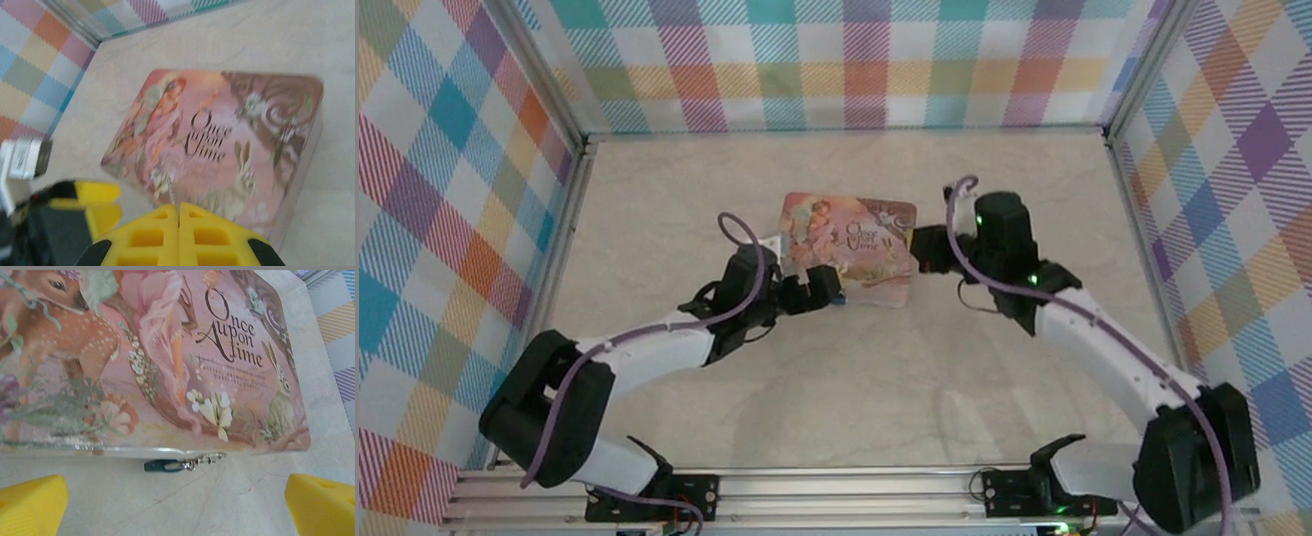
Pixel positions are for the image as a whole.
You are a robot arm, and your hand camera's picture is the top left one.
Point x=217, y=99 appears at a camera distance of 25.7 centimetres.
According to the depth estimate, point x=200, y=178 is 22.6 centimetres from the camera.
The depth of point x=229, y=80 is 25.9 centimetres.
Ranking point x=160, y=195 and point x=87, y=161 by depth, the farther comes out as point x=87, y=161.
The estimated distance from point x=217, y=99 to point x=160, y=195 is 12.8 centimetres.
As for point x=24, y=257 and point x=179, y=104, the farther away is point x=179, y=104.
